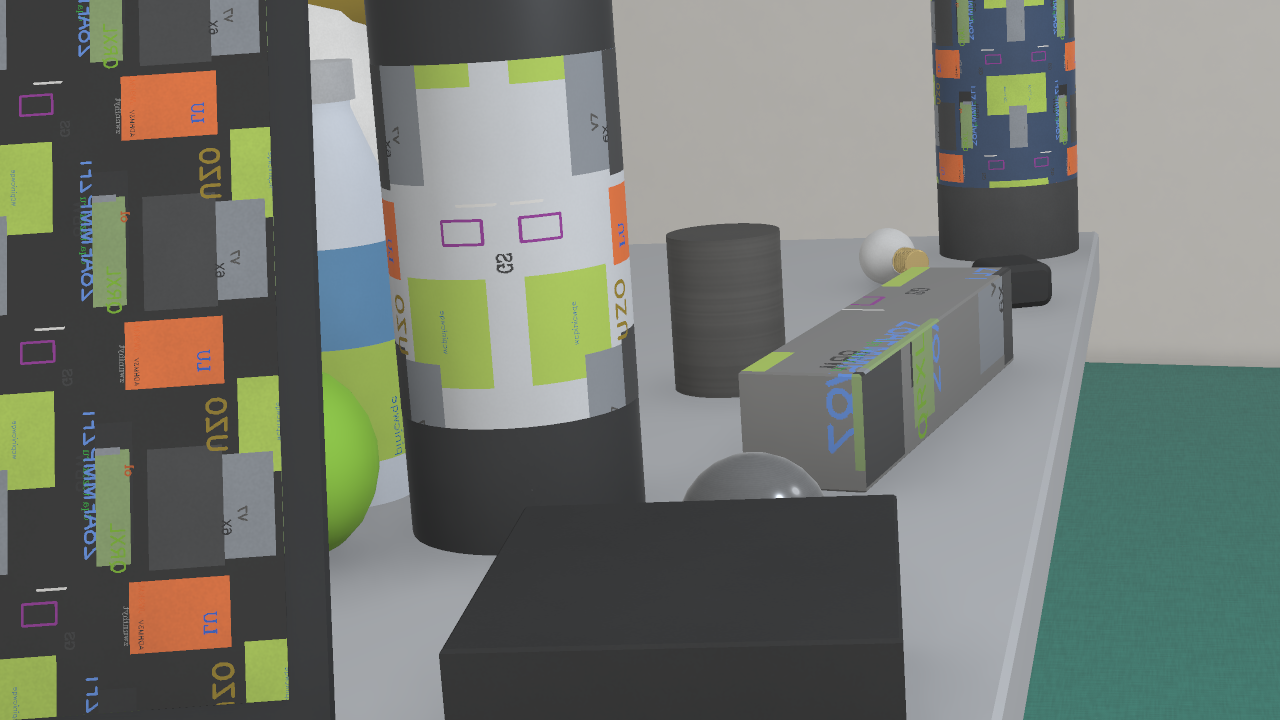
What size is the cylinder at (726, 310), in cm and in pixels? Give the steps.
Physical size ~ 7.1 cm
Endpoints: (722, 224), (732, 397)
Size in the image = sqrt((732 - 722)**2 + (397 - 224)**2) = 173 px
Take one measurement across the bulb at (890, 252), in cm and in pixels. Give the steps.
Physical size ~ 2.9 cm
Endpoints: (860, 264), (912, 244)
Size in the image = sqrt((912 - 860)**2 + (264 - 244)**2) = 56 px
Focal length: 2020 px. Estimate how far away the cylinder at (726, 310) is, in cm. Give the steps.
Distance from the camera = focal length * physical size / size in the image = 2020 * 7.1 / 173 = 82.9 cm
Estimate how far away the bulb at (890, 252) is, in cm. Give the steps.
Distance from the camera = focal length * physical size / size in the image = 2020 * 2.9 / 56 = 104.6 cm
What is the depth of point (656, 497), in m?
0.674
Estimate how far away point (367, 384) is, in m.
0.679
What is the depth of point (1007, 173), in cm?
107.2
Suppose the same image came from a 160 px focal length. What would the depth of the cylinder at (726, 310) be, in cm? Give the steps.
Distance from the camera = focal length * physical size / size in the image = 160 * 7.1 / 173 = 6.6 cm
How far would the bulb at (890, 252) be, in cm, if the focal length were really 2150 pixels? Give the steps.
Distance from the camera = focal length * physical size / size in the image = 2150 * 2.9 / 56 = 111.3 cm
